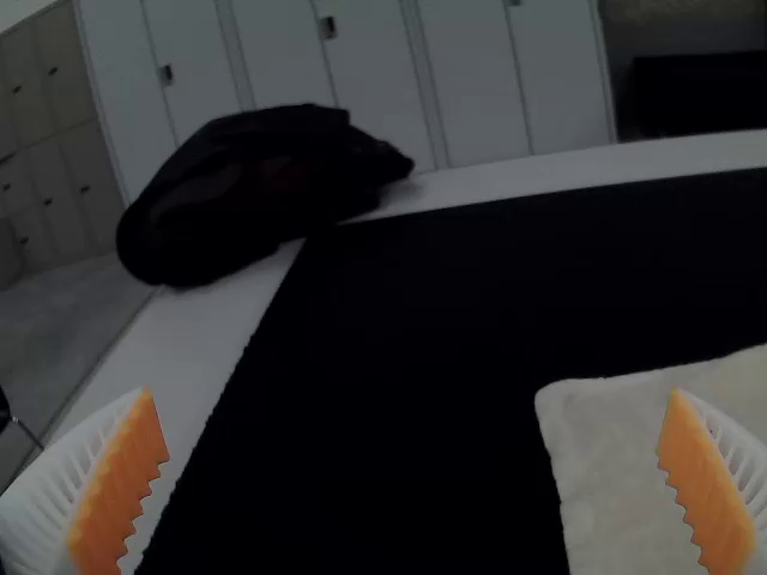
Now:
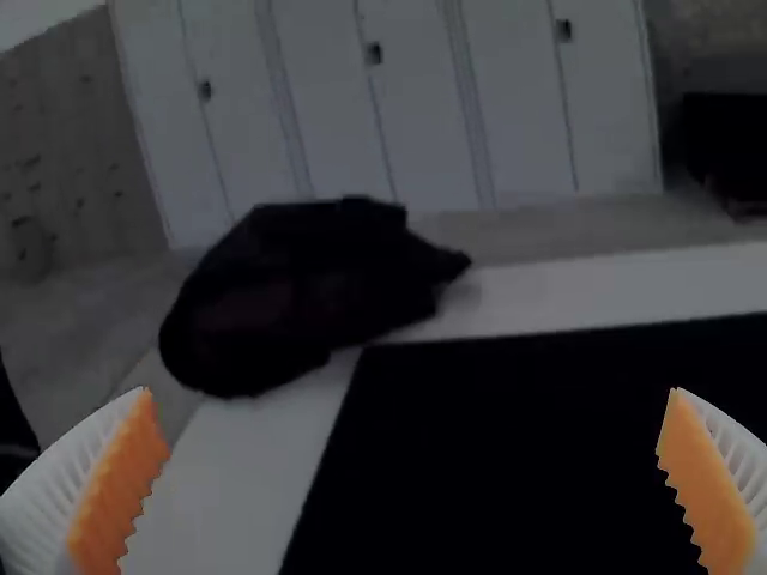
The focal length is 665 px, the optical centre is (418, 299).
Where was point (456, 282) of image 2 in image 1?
[398, 183]
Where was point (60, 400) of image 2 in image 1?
[33, 388]
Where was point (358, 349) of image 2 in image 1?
[305, 237]
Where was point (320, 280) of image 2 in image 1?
[265, 164]
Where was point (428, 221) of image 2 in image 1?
hidden
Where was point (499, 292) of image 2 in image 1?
[440, 185]
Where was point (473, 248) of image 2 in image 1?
hidden
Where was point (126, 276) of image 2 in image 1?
[95, 274]
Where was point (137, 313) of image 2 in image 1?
[106, 305]
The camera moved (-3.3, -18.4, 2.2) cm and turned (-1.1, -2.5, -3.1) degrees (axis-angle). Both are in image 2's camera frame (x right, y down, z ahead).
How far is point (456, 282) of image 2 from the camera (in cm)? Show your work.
Same point in image 1: (398, 183)
Lens distortion: small
With the camera's turn undone = (398, 183) rotated by (1.1, 2.5, 3.1) degrees = (434, 170)
Parallax in y = 170 - 282 = -112 px
Pixels from centre = 170 - 299 = -129 px
Depth = (focal length * move down - pixels from centre * move ahead) / parallax = (665 * (-18.4) - (-129) * 2.2) / (-112) = (-12236 - (-283.8)) / (-112) = -11952.2 / (-112) = 106.7 cm
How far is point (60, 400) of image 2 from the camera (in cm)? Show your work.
Same point in image 1: (33, 388)
Lens distortion: too large to triangulate
Depth ~ 244.1 cm
